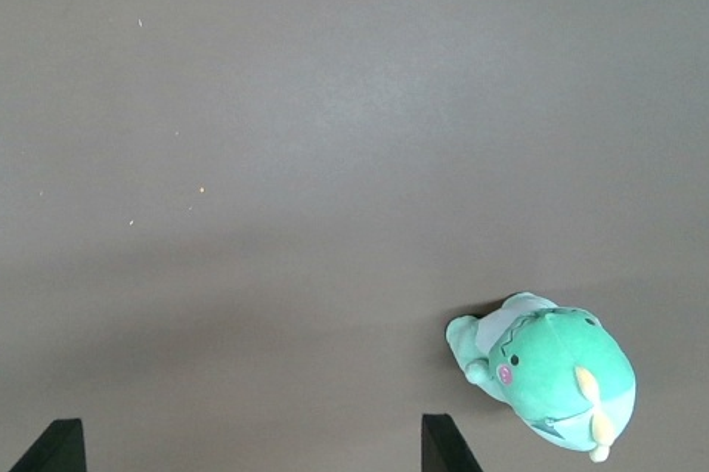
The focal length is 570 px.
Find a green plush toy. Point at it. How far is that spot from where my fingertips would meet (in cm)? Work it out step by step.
Where the fingertips would meet: at (253, 426), depth ~ 16.4 cm
Green plush toy: at (545, 357), depth ~ 43.5 cm
Forward = object depth - fingertip depth = 43.5 - 16.4 = 27.1 cm
Right of the fingertips ~ 20.5 cm
Down from the fingertips ~ 4.6 cm
Total distance = sqrt(forward**2 + right**2 + down**2) = sqrt(27.1**2 + 20.5**2 + 4.6**2) = 34.3 cm
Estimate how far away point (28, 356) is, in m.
0.608
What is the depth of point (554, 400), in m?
0.428
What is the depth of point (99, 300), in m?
0.601
